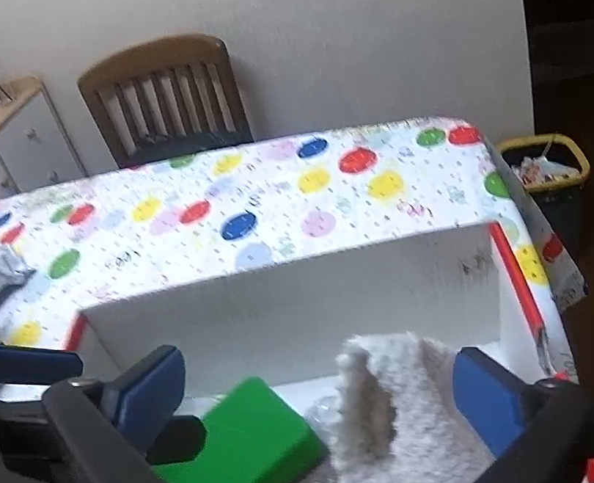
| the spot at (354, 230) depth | 0.51 m. |
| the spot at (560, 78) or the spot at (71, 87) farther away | The spot at (560, 78). |
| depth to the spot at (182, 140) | 1.33 m. |
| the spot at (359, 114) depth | 1.37 m. |
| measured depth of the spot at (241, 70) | 1.32 m. |
